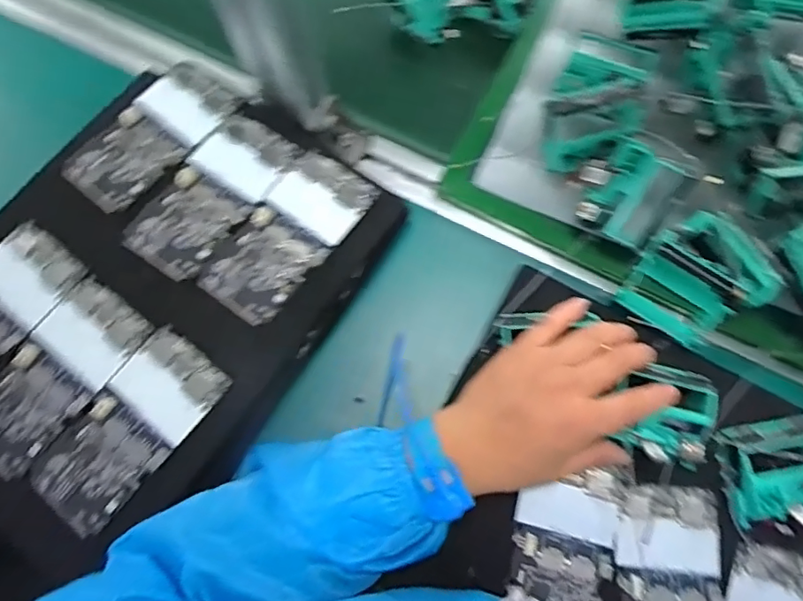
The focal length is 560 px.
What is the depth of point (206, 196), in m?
0.415
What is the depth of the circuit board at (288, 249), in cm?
40.9
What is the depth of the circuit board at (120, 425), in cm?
37.3
